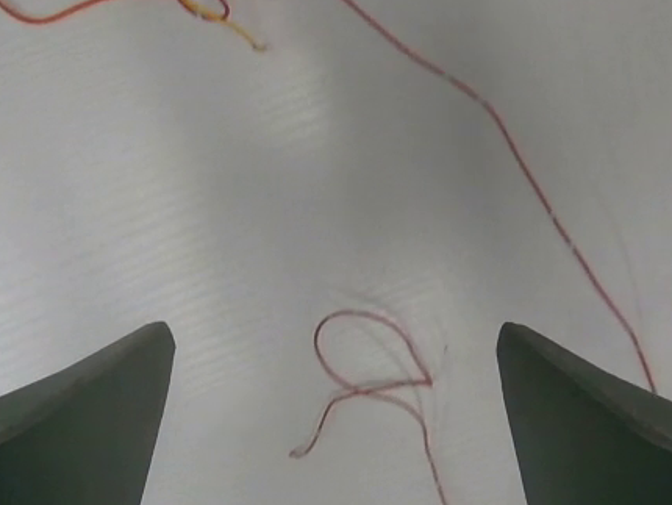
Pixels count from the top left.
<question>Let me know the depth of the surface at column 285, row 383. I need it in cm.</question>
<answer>Approximately 27.3 centimetres.</answer>
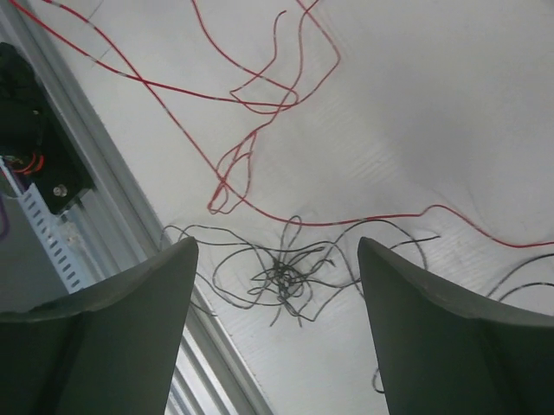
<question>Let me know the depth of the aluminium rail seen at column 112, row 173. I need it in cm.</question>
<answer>Approximately 36.2 centimetres.</answer>
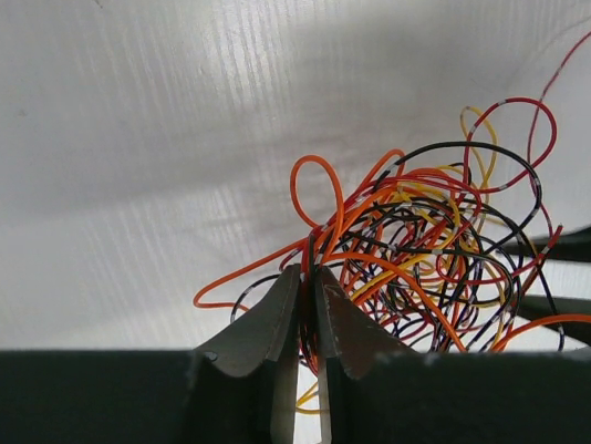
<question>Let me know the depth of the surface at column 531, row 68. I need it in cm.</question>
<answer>Approximately 21.1 centimetres.</answer>
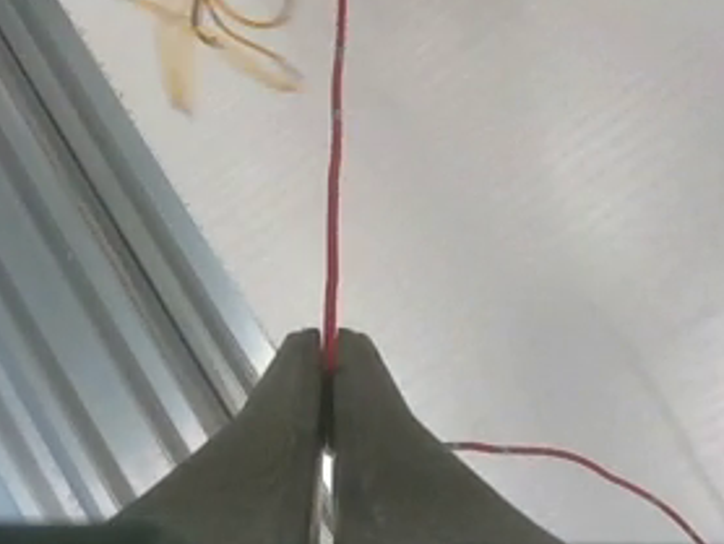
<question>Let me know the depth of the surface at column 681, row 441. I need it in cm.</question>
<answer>Approximately 33.4 centimetres.</answer>
